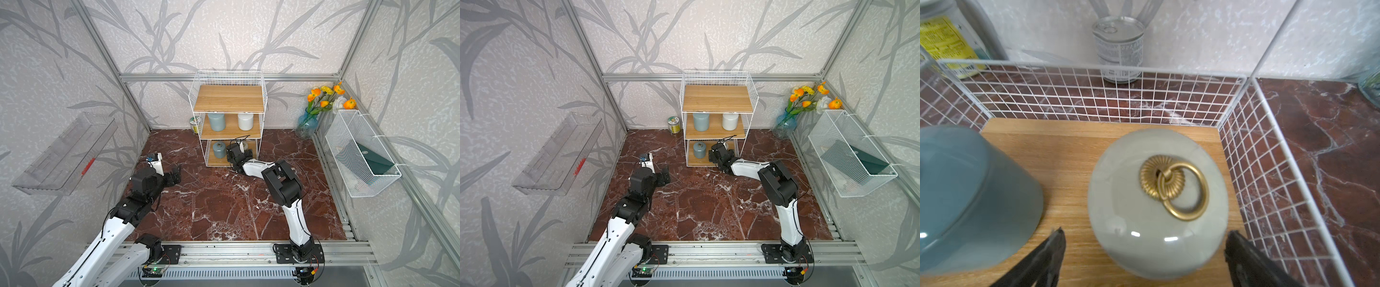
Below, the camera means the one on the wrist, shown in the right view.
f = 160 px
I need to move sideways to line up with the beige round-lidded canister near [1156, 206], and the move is 0.005 m to the right.
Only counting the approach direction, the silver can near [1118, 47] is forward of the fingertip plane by 0.189 m.
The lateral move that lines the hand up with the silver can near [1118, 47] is 0.038 m to the left.
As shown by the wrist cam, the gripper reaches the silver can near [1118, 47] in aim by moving up.
